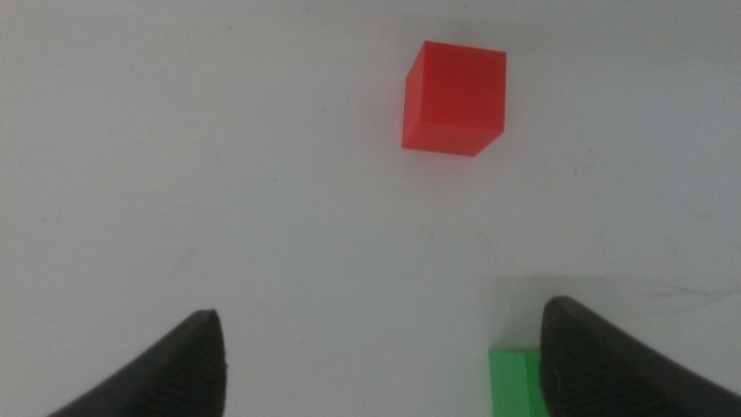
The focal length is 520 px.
The separation between the fingertips and the red cube measures 21.1 centimetres.
